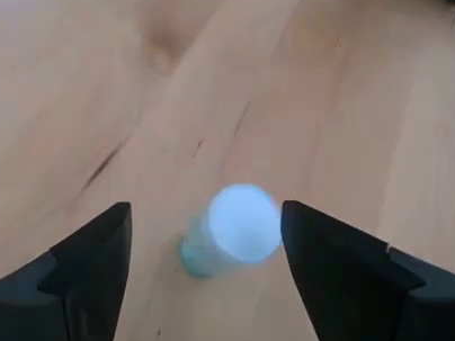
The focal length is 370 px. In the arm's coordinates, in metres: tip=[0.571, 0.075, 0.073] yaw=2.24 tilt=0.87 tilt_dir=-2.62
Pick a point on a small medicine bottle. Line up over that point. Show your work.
Small medicine bottle: at (231, 233)
Spot straight below the gripper: (202, 234)
Offset right in the picture ≈ 0.010 m
Offset up in the picture ≈ 0.000 m
Picture right, in the arm's axes = (cos(yaw), sin(yaw)) = (cos(2.24), sin(2.24)) = (-0.620, 0.784)
Picture up, in the arm's axes = (-sin(yaw), cos(yaw)) = (-0.784, -0.620)
Move = offset right · picture right + offset up · picture up = 0.010 · (-0.620, 0.784) + 0.000 · (-0.784, -0.620) = (-0.006, 0.008) m
New position = tip + move = (0.571, 0.075) + (-0.006, 0.008) = (0.565, 0.083) m
Length of the move = √((-0.006)² + 0.008²) = 0.010 m
Lined up already (within 0.02 m)? 0.010 < 0.02, so yes
